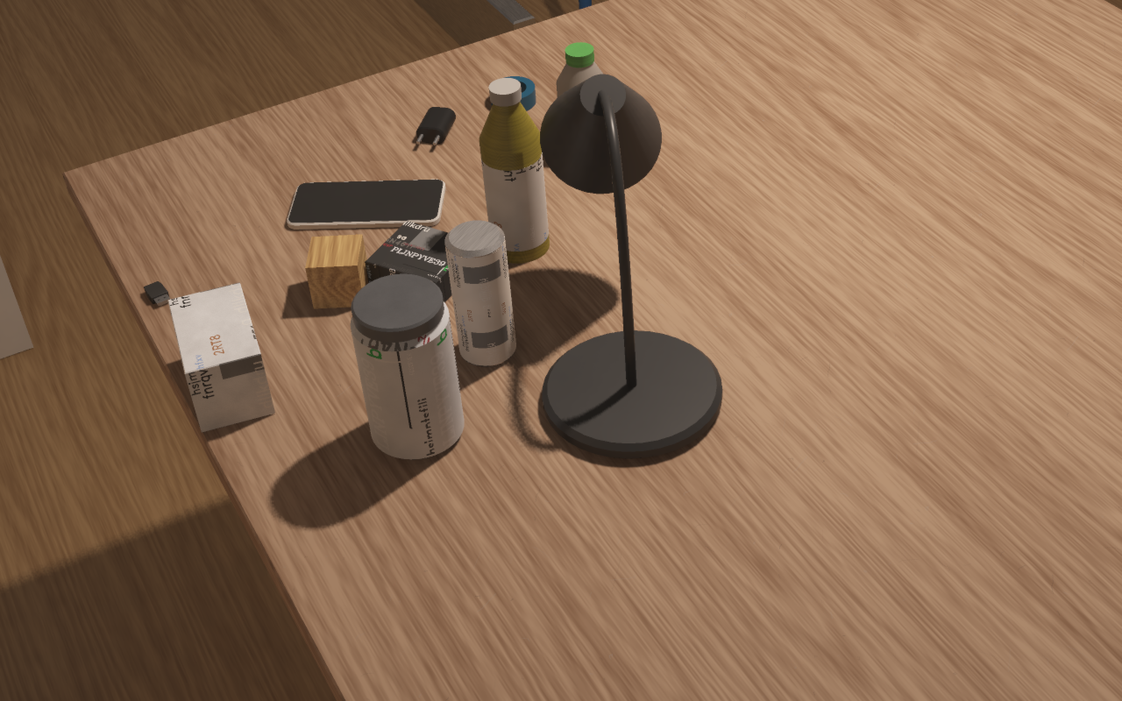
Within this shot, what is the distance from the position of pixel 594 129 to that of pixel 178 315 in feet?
1.353

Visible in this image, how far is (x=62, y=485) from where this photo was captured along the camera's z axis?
2.654 m

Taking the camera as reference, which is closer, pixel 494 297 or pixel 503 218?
pixel 494 297

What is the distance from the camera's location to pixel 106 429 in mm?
2752

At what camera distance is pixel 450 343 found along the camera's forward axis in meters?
1.334

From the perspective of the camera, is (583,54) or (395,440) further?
(583,54)

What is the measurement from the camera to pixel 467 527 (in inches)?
51.80

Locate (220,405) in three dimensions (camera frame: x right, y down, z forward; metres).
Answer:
(-0.302, 0.049, 1.413)

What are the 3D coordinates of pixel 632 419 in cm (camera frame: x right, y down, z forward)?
(6.2, 6.0, 137.7)

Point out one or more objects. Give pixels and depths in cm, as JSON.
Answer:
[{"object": "plug", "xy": [436, 125], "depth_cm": 175.4}, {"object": "phone", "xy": [366, 204], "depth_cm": 166.8}]

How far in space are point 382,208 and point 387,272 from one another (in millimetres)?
137

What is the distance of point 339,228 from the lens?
64.95 inches

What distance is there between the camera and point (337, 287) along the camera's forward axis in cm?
153.5

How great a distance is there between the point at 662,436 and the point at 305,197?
53.8cm

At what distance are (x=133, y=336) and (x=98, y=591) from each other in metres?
0.629

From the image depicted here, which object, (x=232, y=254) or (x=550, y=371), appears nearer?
(x=550, y=371)

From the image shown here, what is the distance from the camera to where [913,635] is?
1.201 m

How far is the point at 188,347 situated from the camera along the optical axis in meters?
1.406
